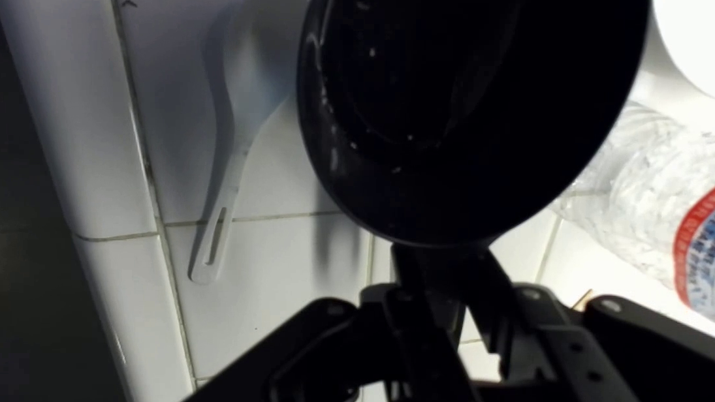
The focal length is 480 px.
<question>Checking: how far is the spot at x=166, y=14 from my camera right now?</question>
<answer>around 18 centimeters</answer>
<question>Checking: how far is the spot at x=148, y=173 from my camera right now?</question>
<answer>around 21 centimeters</answer>
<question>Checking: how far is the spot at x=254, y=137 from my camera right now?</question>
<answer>around 21 centimeters</answer>
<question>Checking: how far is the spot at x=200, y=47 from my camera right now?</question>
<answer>around 19 centimeters</answer>
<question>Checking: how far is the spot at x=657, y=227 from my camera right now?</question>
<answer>around 17 centimeters</answer>
